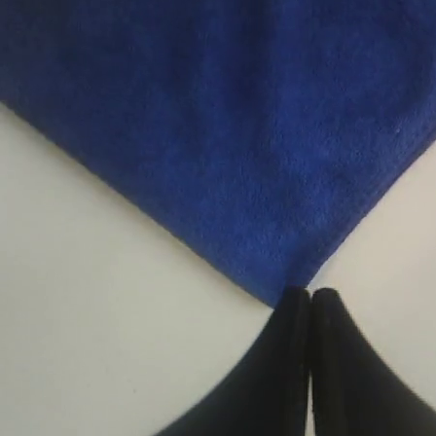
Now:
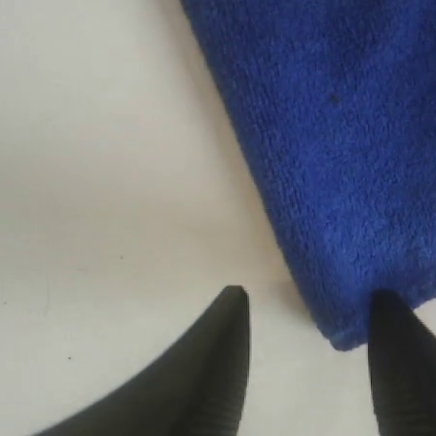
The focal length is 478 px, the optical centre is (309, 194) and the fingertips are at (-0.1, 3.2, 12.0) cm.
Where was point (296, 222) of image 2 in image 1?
[217, 251]
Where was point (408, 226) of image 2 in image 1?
[290, 219]
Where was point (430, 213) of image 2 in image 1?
[298, 205]
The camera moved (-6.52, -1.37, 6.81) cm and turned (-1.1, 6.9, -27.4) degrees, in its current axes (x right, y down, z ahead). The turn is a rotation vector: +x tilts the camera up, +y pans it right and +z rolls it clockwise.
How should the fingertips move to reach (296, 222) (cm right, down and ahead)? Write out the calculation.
Same point in image 1: (217, 251)
Lens distortion: small
Without the rotation = (217, 251) rotated by (1.1, -6.9, 27.4) degrees = (143, 180)
Parallax in x = 143 - 296 = -153 px
Pixels from centre = 143 - 309 = -166 px
Depth = (focal length × move right - pixels from centre × move ahead) / parallax = (478 × (-6.52) - (-166) × 6.81) / (-153) = (-3116.56 - (-1130.46)) / (-153) = -1986.1 / (-153) = 13.0 cm
Right of the camera = (x - centre x) × depth / focal length = (296 - 309) × 13.0 / 478 = -0.4 cm
Down from the camera = (y - centre y) × depth / focal length = (222 - 194) × 13.0 / 478 = 0.8 cm
Offset = (right, down, depth) - fingertips = (-0.4, 0.8, 13.0) - (-0.1, 3.2, 12.0) = (-0.3, -2.4, 1.0) cm
Would closing now pinch that exact spot? no
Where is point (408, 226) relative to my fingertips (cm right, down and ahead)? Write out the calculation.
Same point in image 1: (290, 219)
Lens distortion: small
Without the rotation = (290, 219) rotated by (1.1, -6.9, 27.4) degrees = (227, 185)
Parallax in x = 227 - 408 = -181 px
Pixels from centre = 227 - 309 = -82 px
Depth = (focal length × move right - pixels from centre × move ahead) / parallax = (478 × (-6.52) - (-82) × 6.81) / (-181) = (-3116.56 - (-558.42)) / (-181) = -2558.14 / (-181) = 14.1 cm
Right of the camera = (x - centre x) × depth / focal length = (408 - 309) × 14.1 / 478 = 2.9 cm
Down from the camera = (y - centre y) × depth / focal length = (226 - 194) × 14.1 / 478 = 0.9 cm
Offset = (right, down, depth) - fingertips = (2.9, 0.9, 14.1) - (-0.1, 3.2, 12.0) = (3.0, -2.3, 2.1) cm
Would closing now pinch that exact spot? no
